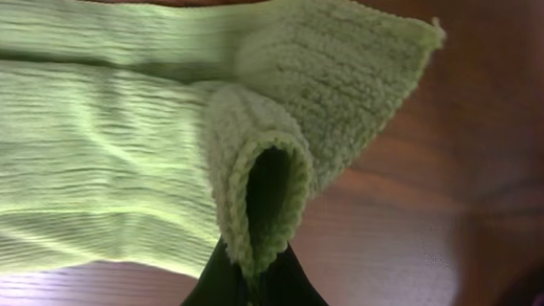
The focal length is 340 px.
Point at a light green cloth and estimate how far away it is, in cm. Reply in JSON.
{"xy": [102, 109], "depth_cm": 16.0}
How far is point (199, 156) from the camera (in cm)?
17.3
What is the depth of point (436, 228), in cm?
24.9
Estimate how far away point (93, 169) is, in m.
0.17
